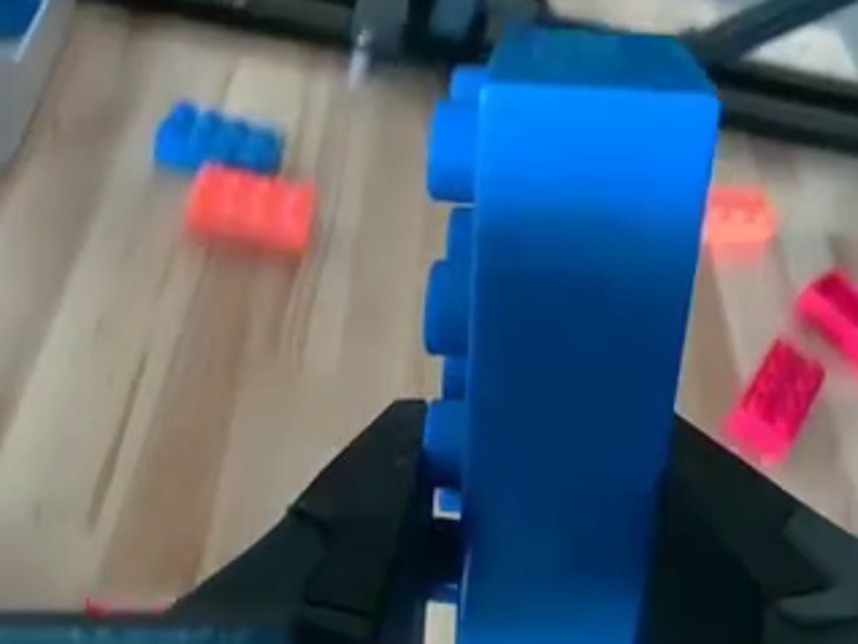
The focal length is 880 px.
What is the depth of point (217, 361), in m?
0.41
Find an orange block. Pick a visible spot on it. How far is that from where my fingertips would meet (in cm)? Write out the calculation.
Where the fingertips would meet: pixel (523, 445), depth ≈ 11.0 cm
Orange block: pixel (253, 207), depth ≈ 45.0 cm
Ahead = object depth − fingertip depth = 45.0 − 11.0 = 34.0 cm
Right of the fingertips ≈ -10.7 cm
Down from the fingertips ≈ -6.3 cm
Straight-line distance = √(ahead² + right² + down²) = √(34.0² + (-10.7)² + (-6.3)²) = 36.2 cm
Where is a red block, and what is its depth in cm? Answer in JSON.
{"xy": [848, 315], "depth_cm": 50.2}
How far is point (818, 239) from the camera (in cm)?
57.0
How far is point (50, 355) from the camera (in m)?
0.39
